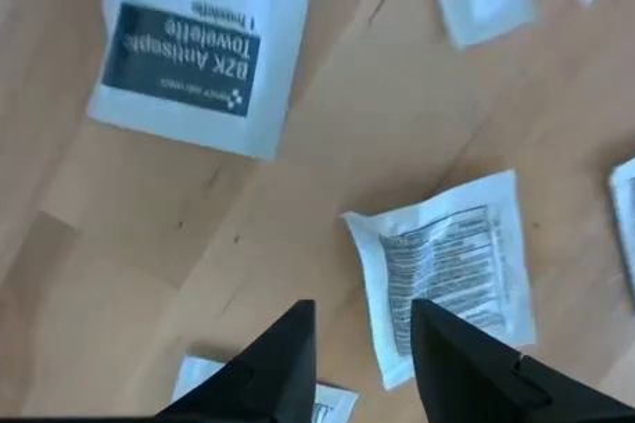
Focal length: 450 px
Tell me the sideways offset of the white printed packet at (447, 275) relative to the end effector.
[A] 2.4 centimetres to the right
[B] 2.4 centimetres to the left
A

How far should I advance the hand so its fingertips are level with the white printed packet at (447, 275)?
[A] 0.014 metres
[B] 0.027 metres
B

